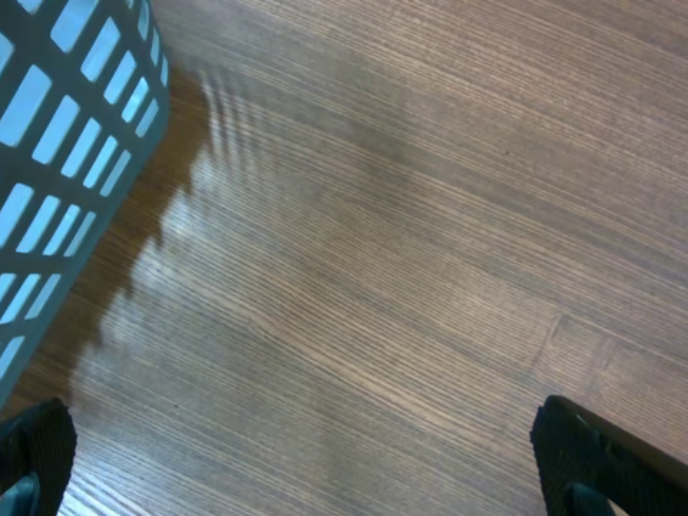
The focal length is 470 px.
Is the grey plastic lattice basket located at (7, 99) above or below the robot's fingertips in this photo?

Above

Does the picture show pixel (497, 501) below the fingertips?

Yes

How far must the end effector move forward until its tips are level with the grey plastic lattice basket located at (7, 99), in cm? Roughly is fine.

8cm

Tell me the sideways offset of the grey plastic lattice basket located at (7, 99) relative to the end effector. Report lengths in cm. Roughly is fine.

Left by 9cm

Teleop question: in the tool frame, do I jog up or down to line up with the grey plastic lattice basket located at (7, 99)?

Up

